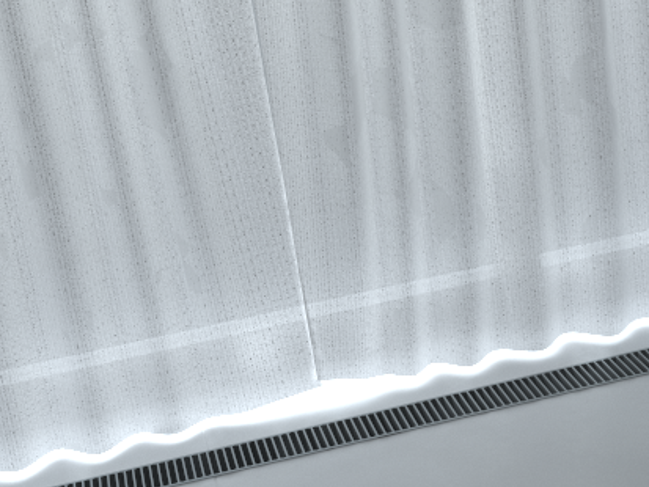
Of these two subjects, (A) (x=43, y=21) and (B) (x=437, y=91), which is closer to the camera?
(A) (x=43, y=21)

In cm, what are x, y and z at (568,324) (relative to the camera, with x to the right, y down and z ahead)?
(53, 18, 304)

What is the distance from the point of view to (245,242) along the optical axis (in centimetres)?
281

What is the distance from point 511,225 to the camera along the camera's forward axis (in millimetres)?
2907

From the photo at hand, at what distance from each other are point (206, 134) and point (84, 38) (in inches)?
12.0

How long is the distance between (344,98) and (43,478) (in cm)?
97

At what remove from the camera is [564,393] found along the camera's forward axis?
2805 mm

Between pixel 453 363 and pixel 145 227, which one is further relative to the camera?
pixel 453 363

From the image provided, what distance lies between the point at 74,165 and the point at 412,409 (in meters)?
0.84

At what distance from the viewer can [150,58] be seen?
103 inches

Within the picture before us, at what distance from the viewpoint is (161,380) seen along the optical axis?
9.30ft

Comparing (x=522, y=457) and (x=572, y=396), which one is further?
(x=572, y=396)

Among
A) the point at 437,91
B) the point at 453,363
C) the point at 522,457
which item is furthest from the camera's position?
the point at 453,363

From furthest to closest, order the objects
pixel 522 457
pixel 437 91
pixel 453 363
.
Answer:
pixel 453 363 → pixel 437 91 → pixel 522 457

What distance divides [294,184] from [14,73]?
59 centimetres

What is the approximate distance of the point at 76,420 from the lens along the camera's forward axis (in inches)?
112

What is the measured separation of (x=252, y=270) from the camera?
2.83 meters

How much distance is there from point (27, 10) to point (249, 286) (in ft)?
2.32

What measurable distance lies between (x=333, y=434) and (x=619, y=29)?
1022mm

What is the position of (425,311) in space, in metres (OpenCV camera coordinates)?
(0.21, 0.14, 2.95)

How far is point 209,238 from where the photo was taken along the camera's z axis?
9.03 feet

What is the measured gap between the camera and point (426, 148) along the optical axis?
112 inches

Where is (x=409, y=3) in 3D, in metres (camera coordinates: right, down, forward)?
(0.17, -0.48, 2.75)
